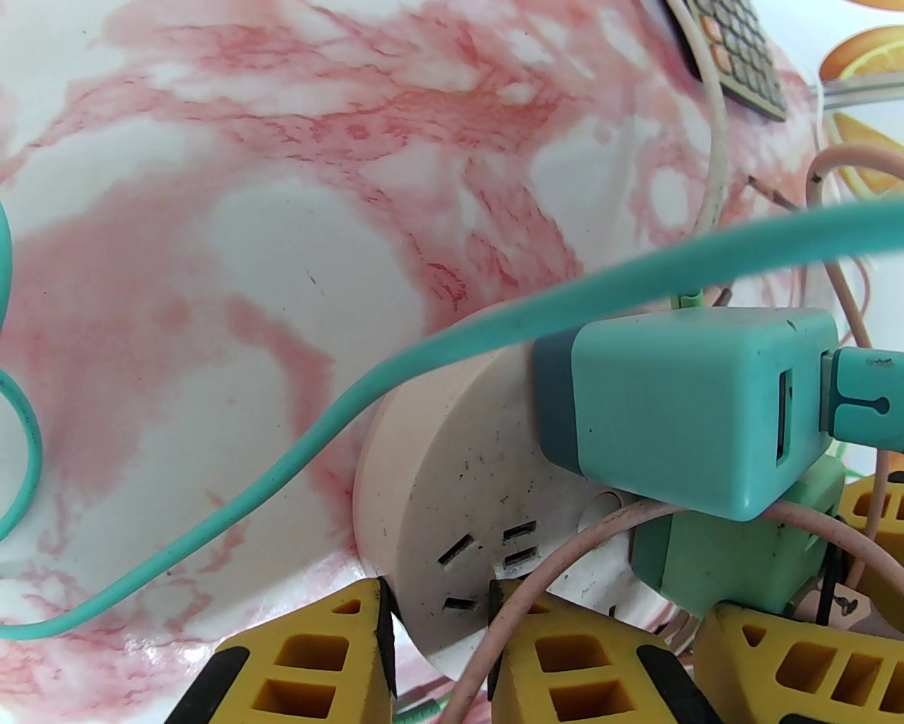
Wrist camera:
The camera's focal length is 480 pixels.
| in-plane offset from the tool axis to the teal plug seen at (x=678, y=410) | 3.7cm right and 5.0cm up |
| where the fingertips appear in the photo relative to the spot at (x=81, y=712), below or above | Above |
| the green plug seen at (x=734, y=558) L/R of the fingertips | Right |
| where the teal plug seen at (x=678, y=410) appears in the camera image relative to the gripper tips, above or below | Above |
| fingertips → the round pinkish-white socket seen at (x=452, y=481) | 2.8cm |
